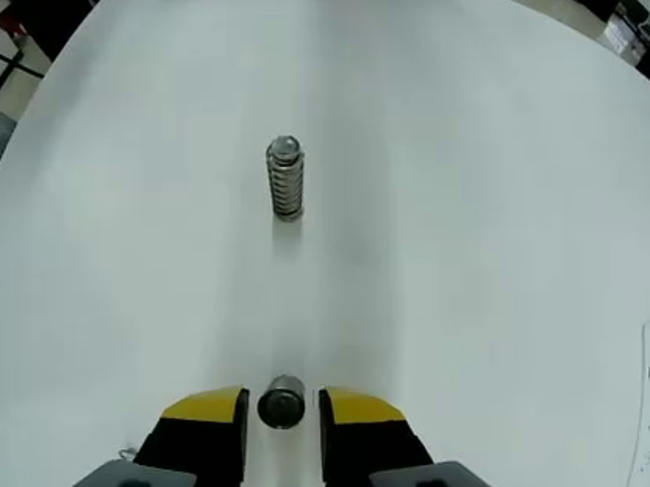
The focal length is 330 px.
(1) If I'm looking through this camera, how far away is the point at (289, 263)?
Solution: 17.0 centimeters.
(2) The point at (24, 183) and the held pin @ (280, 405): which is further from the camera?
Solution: The point at (24, 183).
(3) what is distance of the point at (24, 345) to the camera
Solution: 13.4 centimeters.
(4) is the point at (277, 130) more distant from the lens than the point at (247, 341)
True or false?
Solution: True.
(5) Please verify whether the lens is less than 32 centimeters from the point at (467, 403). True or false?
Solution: True.
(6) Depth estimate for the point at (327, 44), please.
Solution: 23.5 centimeters.
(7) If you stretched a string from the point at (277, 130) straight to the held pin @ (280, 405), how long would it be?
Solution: 16.2 centimeters.
